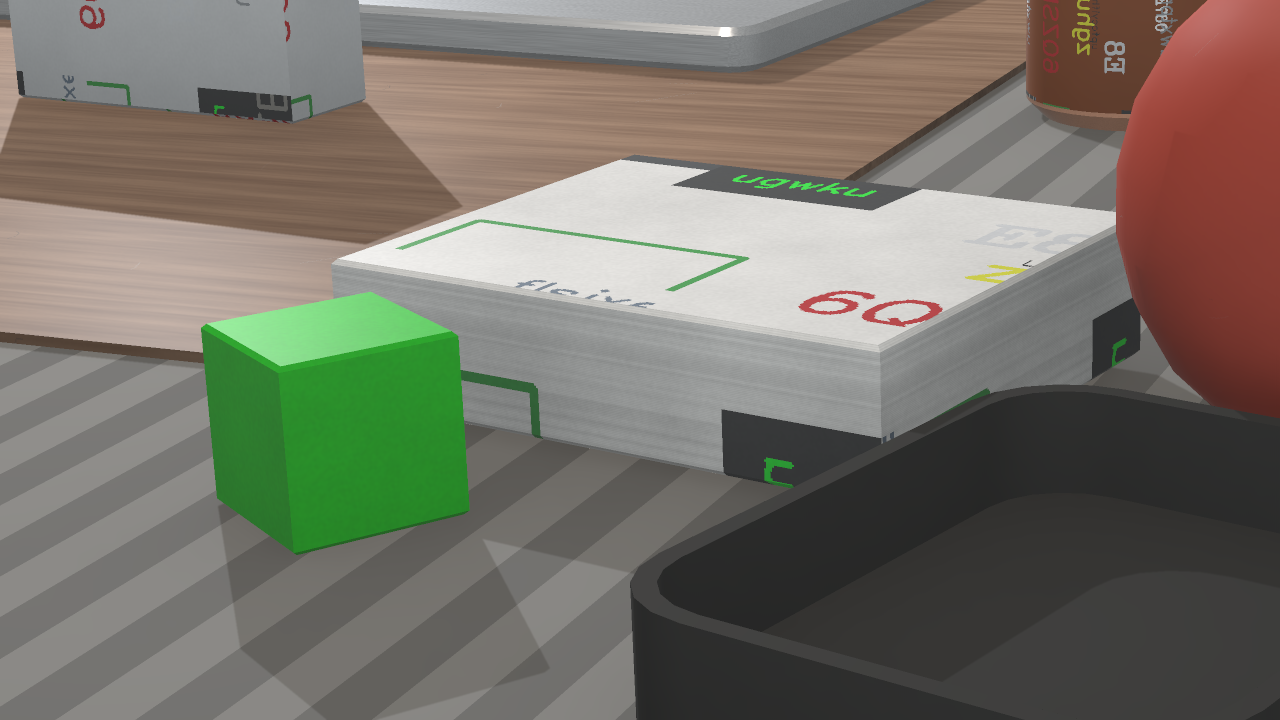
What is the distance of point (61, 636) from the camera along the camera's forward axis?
35.5cm

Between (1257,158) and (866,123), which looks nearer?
(1257,158)

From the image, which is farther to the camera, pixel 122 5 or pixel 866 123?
pixel 122 5

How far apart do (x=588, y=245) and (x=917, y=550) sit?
97 millimetres

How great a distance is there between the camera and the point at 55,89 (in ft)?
2.28

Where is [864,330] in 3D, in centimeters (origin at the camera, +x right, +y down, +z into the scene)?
(3.2, -0.4, 38.3)

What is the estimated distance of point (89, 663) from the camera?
346 millimetres

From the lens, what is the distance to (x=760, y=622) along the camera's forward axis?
338mm

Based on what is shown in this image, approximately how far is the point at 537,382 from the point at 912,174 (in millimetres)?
193

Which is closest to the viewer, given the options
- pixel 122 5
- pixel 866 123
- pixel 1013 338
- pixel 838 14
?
pixel 1013 338

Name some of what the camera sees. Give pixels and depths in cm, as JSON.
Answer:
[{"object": "block", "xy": [336, 420], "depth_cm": 37.7}]

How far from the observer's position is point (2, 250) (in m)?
0.55

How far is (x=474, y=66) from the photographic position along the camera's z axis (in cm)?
71.8

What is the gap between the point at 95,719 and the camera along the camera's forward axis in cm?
32.9

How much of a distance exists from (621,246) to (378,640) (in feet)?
0.35

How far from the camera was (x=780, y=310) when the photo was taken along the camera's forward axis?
394 millimetres

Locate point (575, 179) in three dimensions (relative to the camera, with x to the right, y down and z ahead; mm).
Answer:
(-12, -33, 481)

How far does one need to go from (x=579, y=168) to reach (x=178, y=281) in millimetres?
113
